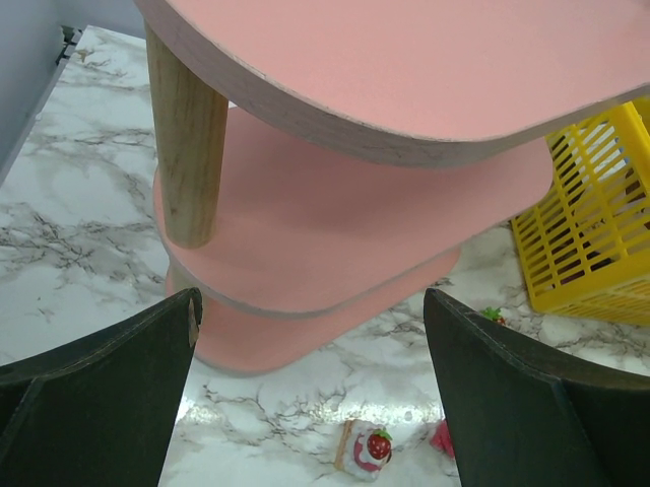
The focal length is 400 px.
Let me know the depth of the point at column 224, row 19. Around 4.1 in.
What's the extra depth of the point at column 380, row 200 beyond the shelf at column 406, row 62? Approximately 7.6 in.
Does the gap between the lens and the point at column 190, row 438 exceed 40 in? No
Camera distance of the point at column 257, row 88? Roughly 4.2 in from the viewpoint.
